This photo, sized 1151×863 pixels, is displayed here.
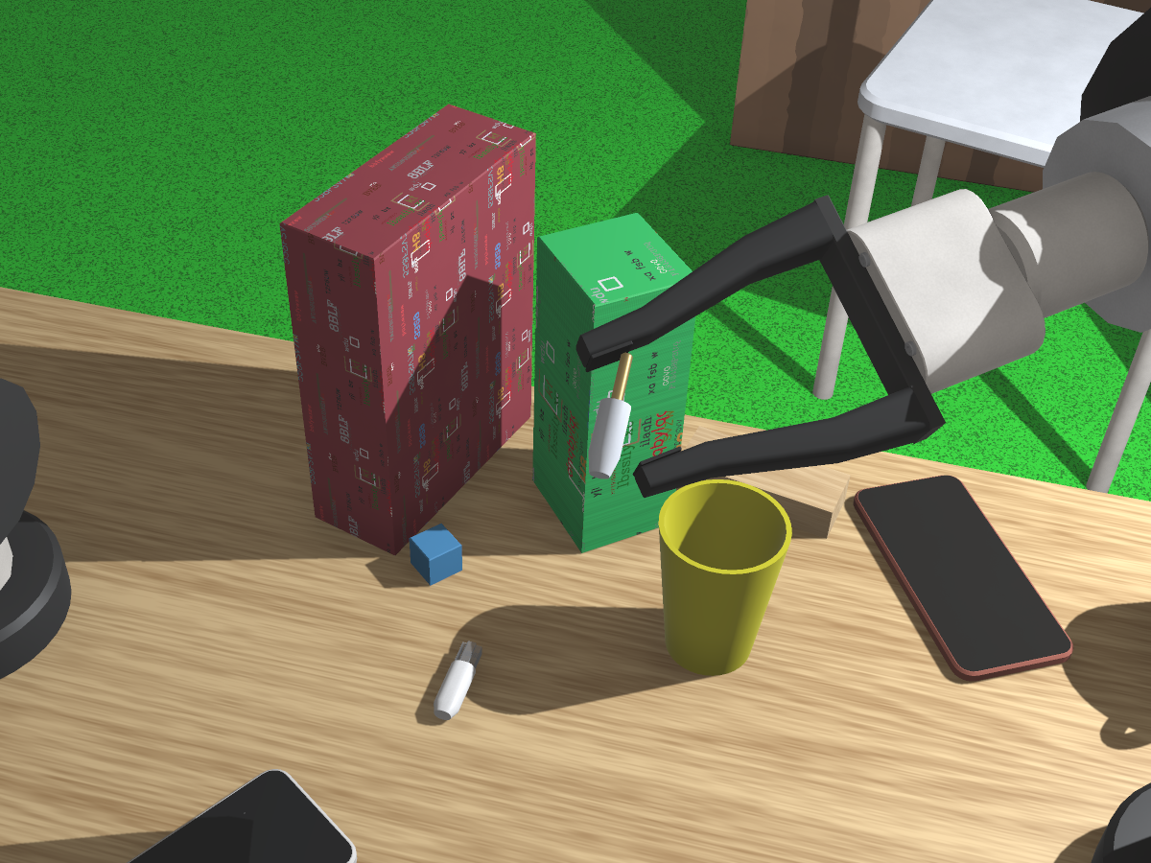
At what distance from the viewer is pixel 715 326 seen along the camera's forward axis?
209.2 cm

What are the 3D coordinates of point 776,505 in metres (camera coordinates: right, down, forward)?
(0.111, 0.041, 0.791)

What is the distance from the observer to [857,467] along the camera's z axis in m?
0.961

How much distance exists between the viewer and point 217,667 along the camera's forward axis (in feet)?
2.675

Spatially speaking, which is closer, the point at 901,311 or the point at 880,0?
the point at 901,311

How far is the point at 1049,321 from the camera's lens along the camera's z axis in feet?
6.986

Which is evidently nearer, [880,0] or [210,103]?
[880,0]

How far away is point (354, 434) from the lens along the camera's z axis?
83.5 centimetres

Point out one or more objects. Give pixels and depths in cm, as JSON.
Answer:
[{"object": "cup", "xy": [712, 597], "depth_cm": 76.8}, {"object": "box", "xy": [569, 397], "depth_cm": 83.7}]

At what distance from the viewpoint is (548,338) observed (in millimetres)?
843

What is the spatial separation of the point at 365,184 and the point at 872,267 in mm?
391

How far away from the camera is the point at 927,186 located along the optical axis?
2.138 m

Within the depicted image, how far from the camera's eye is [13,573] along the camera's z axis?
2.681 feet

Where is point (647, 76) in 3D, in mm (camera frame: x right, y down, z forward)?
(135, -663, 2667)

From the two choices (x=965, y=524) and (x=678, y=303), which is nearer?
(x=678, y=303)

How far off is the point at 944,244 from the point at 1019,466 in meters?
1.483

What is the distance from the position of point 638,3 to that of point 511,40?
311mm

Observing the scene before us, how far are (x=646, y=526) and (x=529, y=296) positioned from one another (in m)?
0.165
